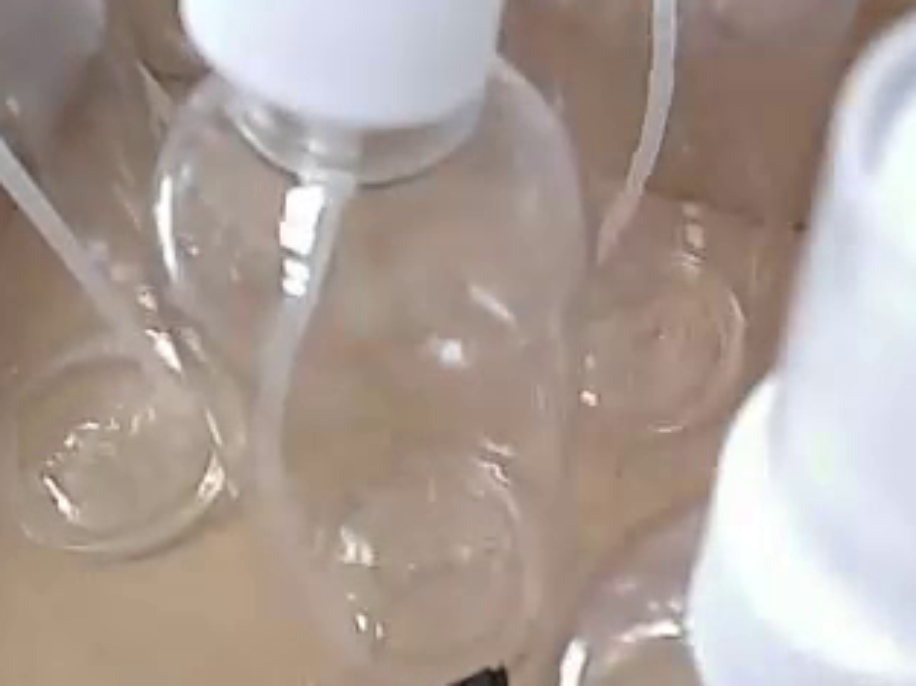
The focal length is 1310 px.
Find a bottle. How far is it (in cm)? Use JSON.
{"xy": [369, 188], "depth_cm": 11.8}
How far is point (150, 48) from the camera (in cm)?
23.0
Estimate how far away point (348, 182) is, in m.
0.118
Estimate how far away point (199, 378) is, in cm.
21.4
